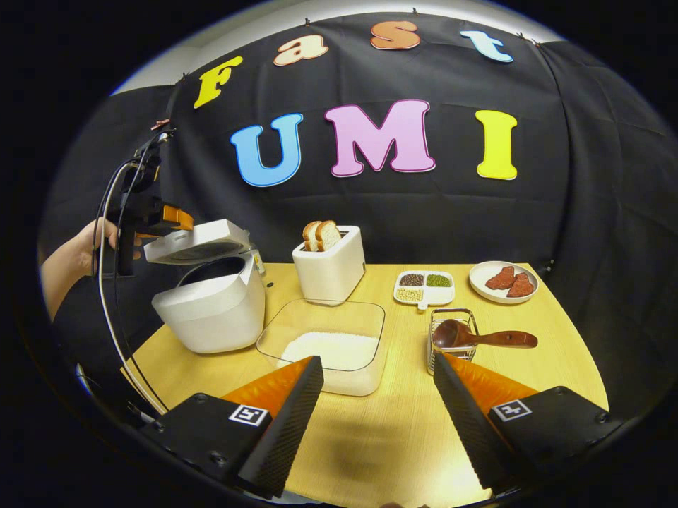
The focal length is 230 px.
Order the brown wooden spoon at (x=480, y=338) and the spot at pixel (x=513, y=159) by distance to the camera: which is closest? the brown wooden spoon at (x=480, y=338)
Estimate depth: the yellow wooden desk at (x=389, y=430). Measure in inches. 9 inches
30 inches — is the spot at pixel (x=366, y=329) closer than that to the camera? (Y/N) Y
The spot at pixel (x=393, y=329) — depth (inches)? 17 inches
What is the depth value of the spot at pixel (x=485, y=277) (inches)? 21 inches
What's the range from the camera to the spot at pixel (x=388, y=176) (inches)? 27 inches
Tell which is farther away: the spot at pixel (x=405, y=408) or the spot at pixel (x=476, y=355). the spot at pixel (x=476, y=355)
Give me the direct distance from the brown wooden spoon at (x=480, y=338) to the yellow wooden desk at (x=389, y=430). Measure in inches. 8 inches
